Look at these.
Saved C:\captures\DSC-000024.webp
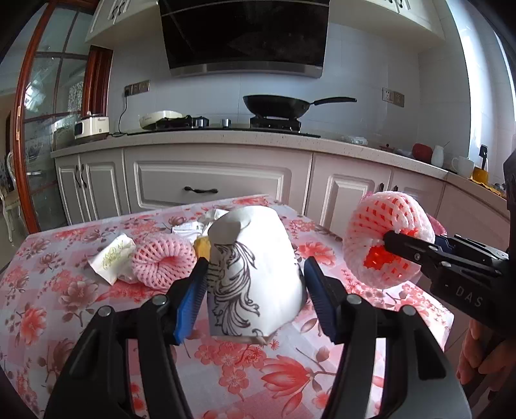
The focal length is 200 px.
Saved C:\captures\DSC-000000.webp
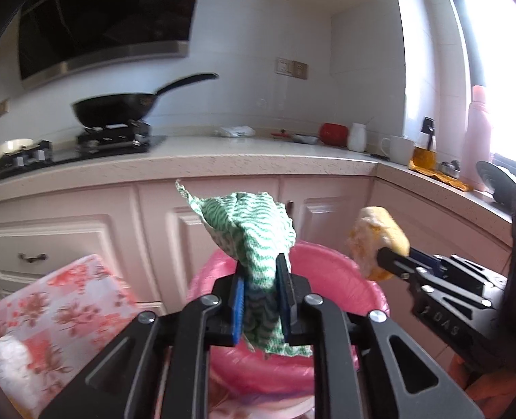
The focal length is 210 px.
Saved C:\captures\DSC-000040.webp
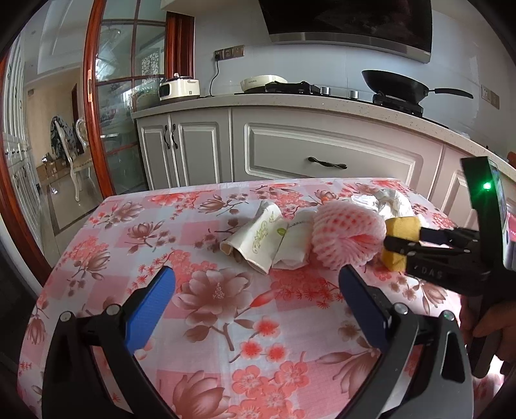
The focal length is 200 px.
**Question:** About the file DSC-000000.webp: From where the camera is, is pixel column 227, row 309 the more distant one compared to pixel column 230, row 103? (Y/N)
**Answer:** N.

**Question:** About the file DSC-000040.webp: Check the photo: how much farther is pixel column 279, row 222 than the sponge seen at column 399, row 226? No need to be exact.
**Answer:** Something like 6 centimetres.

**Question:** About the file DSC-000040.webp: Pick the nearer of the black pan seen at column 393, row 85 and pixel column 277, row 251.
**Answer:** That's pixel column 277, row 251.

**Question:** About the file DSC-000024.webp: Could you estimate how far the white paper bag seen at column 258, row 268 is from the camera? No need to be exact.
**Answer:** Looks like 9 centimetres.

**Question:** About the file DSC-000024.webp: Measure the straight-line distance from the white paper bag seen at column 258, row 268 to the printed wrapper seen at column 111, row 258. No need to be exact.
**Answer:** Approximately 29 centimetres.

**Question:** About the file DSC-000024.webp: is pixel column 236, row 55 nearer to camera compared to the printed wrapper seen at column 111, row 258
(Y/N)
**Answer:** N.

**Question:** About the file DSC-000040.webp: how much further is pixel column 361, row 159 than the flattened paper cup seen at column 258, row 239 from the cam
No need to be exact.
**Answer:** Depth difference is 31 centimetres.

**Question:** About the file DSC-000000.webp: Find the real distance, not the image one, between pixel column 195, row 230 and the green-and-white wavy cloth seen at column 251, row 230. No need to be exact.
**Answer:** Roughly 34 centimetres.

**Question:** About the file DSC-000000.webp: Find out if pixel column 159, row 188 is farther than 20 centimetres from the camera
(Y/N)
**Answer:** Y.

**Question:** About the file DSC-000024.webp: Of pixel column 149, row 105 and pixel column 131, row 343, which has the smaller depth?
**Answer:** Pixel column 131, row 343 is closer.

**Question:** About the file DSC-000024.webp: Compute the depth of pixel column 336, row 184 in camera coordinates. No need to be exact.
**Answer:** Depth: 62 centimetres.

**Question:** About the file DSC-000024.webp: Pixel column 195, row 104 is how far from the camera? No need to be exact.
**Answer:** About 109 centimetres.

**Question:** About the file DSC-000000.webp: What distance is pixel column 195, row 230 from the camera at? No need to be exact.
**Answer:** Looks like 43 centimetres.

